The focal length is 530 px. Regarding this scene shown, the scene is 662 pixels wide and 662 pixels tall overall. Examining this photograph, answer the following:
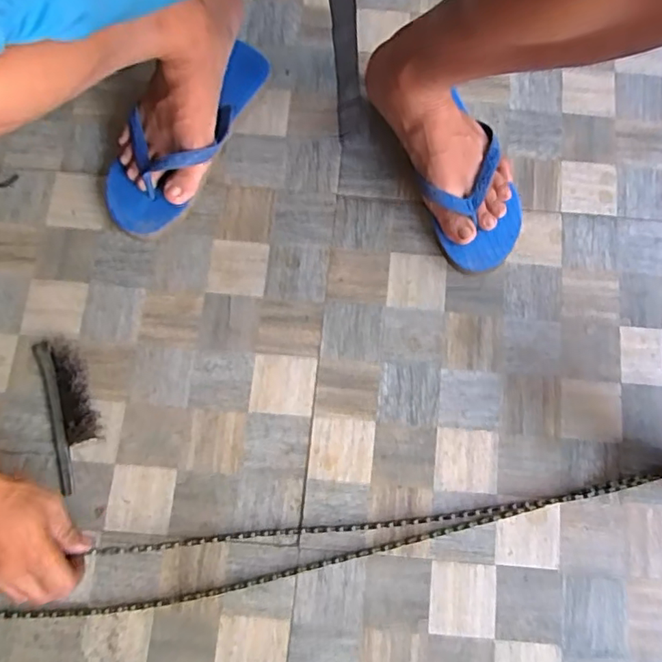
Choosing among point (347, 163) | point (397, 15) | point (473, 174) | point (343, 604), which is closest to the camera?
point (343, 604)

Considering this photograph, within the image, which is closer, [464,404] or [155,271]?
[464,404]

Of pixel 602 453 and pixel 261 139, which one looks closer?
pixel 602 453

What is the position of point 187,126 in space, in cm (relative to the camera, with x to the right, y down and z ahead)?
(-15.3, -21.8, 60.6)

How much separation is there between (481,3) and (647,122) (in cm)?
36.9

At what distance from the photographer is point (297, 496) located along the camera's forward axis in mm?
540

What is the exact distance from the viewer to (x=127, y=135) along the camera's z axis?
25.31 inches

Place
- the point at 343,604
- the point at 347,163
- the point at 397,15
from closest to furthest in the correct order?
the point at 343,604
the point at 347,163
the point at 397,15

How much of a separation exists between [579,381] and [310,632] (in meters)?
0.381

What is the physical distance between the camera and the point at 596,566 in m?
0.493

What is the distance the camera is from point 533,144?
644mm

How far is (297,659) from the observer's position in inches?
19.32

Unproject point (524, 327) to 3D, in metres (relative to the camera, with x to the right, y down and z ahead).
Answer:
(0.216, -0.003, 0.576)

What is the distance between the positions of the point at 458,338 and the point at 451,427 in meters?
0.100

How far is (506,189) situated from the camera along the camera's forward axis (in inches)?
23.54

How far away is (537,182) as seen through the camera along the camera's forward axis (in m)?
0.632

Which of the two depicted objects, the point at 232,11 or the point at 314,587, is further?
the point at 232,11

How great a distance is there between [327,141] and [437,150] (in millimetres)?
150

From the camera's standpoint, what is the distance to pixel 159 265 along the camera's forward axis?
2.058 feet

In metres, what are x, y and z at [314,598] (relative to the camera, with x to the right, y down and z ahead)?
(-0.016, 0.265, 0.507)

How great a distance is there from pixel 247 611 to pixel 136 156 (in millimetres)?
503

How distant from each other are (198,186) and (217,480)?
33.3 cm

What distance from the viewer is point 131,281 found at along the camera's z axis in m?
0.623
